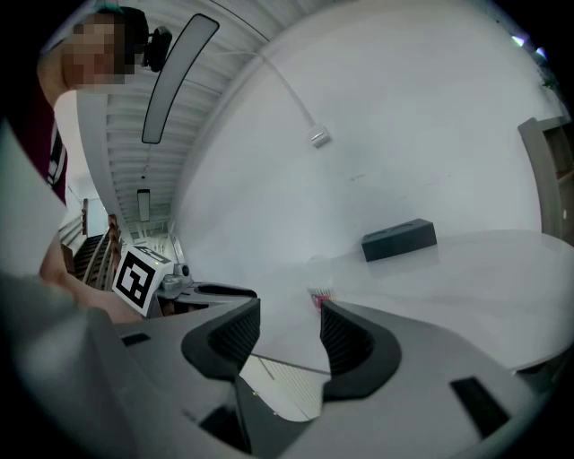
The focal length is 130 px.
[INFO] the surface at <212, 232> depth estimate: 1327mm
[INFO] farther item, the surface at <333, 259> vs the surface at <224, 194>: the surface at <224, 194>
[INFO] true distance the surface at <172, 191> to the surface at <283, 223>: 2781mm
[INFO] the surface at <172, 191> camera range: 2144mm
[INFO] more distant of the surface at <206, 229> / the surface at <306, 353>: the surface at <206, 229>
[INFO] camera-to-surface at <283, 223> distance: 776mm
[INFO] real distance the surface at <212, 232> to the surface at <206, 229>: 143mm
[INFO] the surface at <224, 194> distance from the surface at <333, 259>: 1002mm
